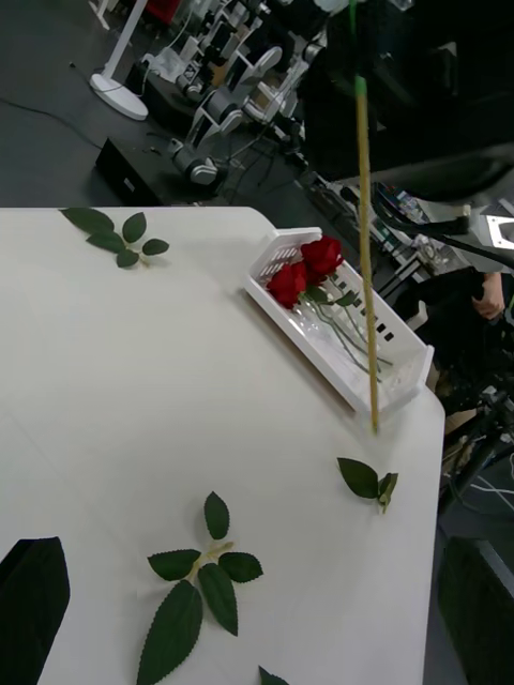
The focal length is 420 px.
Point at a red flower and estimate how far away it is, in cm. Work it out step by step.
Location: (286, 286)
Edge pixels: (277, 272), (301, 291)
Span in pixels = √((301 - 277)² + (291 - 272)²) = 31 px
Physical span ≈ 5.8 cm
Distance from the camera = focal length × physical span / span in pixels = 420 × 5.8 / 31 = 78.6 cm
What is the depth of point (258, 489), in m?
0.48
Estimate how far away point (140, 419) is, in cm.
43.8
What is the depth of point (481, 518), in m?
2.48
